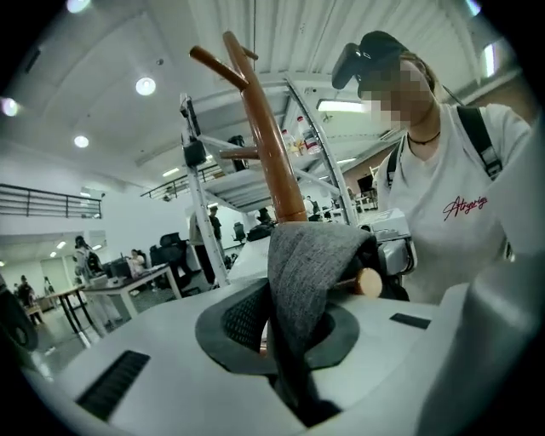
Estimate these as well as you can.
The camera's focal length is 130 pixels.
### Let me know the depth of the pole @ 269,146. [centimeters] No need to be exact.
Around 12 cm.

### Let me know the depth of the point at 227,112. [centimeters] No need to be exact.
Around 58 cm.

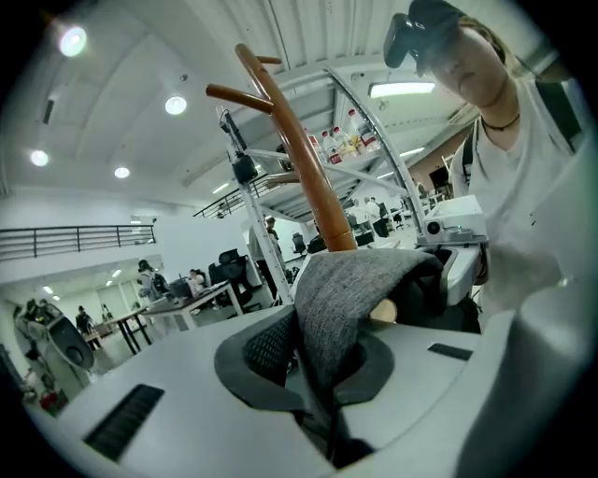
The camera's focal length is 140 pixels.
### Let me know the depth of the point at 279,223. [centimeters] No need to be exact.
Around 464 cm.

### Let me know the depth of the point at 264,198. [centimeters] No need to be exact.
Around 54 cm.

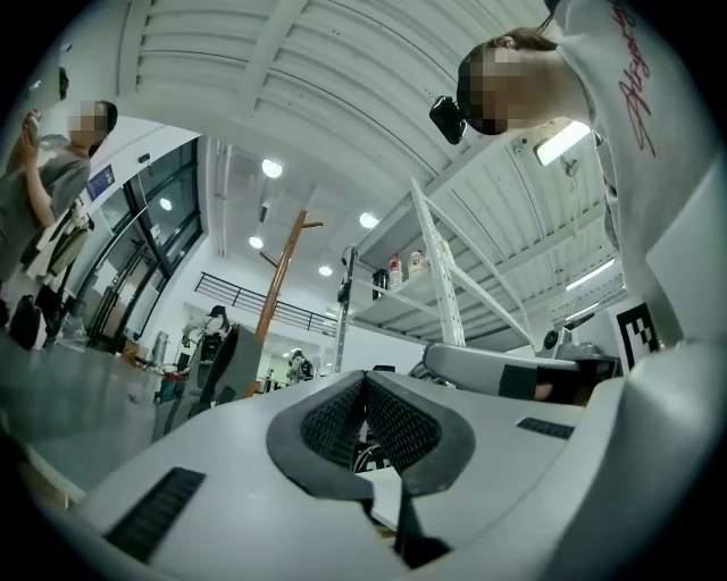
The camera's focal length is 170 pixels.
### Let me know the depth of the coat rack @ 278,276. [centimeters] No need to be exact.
Around 52 cm.

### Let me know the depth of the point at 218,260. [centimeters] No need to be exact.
Around 515 cm.

